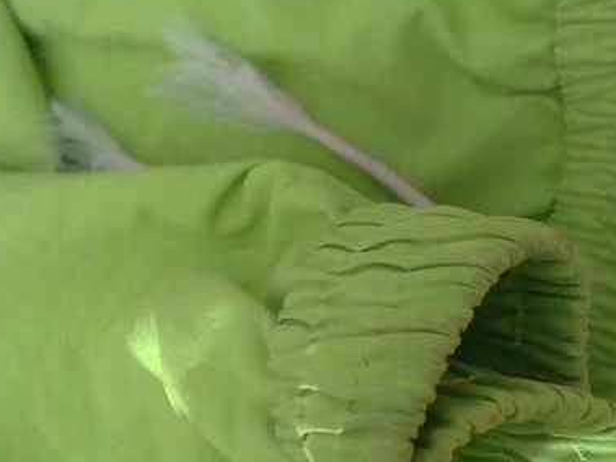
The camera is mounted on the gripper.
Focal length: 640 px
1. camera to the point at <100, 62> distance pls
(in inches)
approx. 9 in
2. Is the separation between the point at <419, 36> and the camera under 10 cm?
no
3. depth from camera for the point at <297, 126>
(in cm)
approx. 19 cm
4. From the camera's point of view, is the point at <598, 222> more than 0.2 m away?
no
